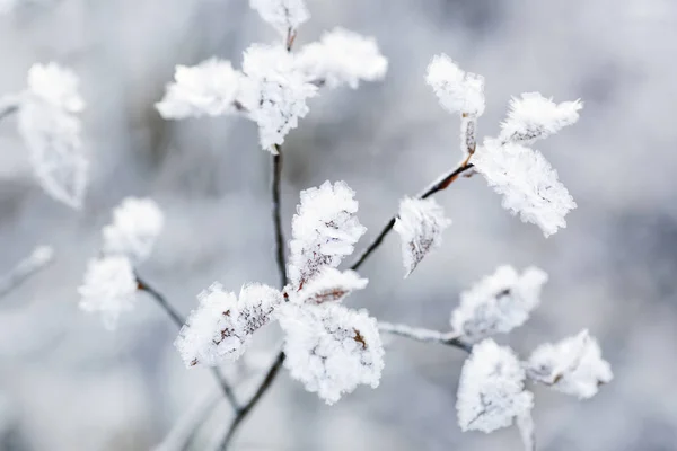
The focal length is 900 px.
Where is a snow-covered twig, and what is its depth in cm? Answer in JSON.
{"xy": [425, 335], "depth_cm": 20.0}
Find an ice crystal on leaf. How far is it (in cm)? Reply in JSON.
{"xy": [54, 132], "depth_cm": 22.1}
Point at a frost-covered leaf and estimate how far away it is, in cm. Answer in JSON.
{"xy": [323, 231], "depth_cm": 17.0}
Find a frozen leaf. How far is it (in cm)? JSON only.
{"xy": [225, 324], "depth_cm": 16.7}
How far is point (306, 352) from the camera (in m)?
0.17
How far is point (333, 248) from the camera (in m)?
0.17
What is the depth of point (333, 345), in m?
0.17
